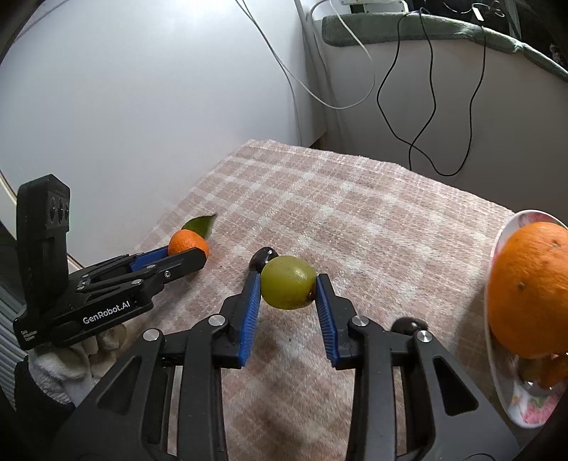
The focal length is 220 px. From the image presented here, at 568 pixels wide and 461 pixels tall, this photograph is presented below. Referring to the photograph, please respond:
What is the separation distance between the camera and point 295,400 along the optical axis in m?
0.105

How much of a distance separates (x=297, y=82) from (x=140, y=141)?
35.8 centimetres

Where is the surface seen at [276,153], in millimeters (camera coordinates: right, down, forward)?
(-12, -99, 295)

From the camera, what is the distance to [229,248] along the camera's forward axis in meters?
0.205

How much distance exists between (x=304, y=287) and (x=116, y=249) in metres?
0.297

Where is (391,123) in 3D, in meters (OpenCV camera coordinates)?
(0.234, -0.222, 0.404)

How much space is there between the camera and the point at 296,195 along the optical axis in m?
0.229

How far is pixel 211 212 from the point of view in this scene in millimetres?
249

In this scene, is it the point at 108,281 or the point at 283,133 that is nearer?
the point at 108,281

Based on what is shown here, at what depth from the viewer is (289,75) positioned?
15.50 inches

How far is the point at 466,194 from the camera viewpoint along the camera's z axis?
6.64 inches

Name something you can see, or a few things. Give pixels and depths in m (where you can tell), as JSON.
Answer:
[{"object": "floral plate", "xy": [525, 408]}, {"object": "green plum-like fruit", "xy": [288, 282], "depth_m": 0.112}, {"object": "pink checked cloth", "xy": [355, 220], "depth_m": 0.188}]

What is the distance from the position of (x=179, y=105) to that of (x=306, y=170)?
0.212 meters

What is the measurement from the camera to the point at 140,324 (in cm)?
16.6

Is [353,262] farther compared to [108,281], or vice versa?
[353,262]

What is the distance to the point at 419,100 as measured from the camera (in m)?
0.322

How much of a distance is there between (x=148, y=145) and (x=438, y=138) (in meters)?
0.534

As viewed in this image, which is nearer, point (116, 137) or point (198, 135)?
point (116, 137)
